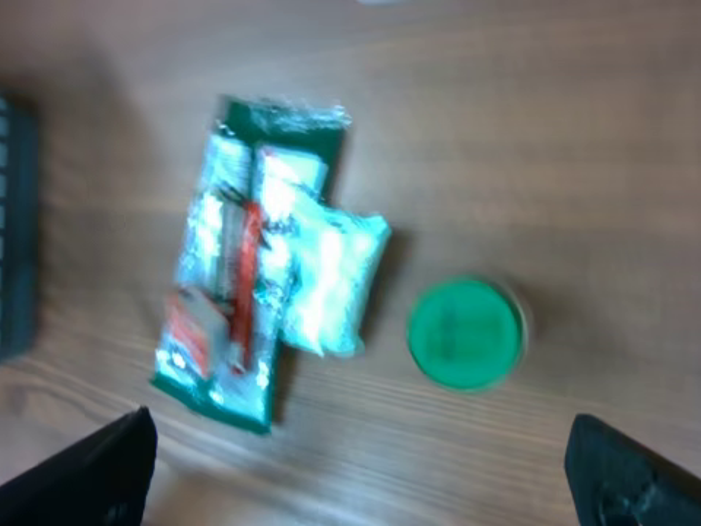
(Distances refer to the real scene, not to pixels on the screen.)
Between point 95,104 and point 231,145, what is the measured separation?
0.221 meters

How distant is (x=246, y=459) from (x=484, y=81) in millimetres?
387

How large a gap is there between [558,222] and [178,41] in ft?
1.346

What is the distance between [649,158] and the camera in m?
0.300

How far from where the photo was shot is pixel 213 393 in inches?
17.31

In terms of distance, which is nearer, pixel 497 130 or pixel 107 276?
pixel 497 130

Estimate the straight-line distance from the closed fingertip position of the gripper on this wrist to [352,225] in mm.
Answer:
273

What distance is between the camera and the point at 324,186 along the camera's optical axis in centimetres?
39.7

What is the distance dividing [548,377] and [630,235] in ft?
0.361

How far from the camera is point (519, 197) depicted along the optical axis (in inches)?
13.24

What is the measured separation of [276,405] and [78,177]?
0.362 metres

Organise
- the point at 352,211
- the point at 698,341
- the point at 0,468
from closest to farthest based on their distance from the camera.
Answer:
the point at 698,341
the point at 352,211
the point at 0,468

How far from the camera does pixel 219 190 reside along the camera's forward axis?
1.395ft

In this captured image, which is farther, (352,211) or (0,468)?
(0,468)

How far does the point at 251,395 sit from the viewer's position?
420mm

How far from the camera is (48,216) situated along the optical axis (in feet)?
1.904

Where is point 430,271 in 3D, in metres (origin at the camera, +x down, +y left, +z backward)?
(0.006, -0.062, -0.366)

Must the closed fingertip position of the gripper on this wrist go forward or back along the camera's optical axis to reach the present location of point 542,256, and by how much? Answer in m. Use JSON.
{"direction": "forward", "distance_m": 0.234}

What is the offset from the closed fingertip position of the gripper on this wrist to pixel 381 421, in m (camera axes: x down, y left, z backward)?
(0.094, -0.024, -0.289)

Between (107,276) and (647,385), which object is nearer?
(647,385)

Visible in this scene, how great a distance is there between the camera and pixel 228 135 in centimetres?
44.4

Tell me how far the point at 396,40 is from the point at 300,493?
0.393m

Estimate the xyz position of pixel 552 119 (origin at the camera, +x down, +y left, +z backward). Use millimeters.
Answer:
(-101, -142, -326)

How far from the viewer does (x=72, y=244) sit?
22.04 inches

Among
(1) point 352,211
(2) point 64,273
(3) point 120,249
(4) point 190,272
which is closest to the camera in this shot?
(1) point 352,211

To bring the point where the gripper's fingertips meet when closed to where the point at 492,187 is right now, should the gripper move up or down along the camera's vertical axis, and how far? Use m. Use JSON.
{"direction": "up", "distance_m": 0.090}

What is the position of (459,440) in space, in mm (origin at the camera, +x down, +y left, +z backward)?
(134, -82, -355)
